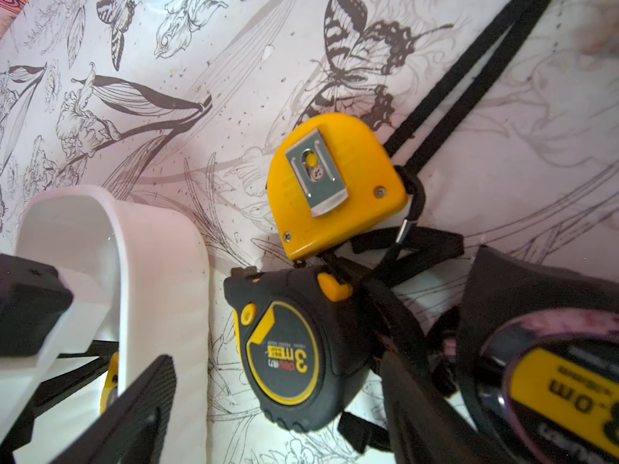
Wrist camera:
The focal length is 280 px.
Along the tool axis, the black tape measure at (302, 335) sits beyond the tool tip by 17 millimeters.
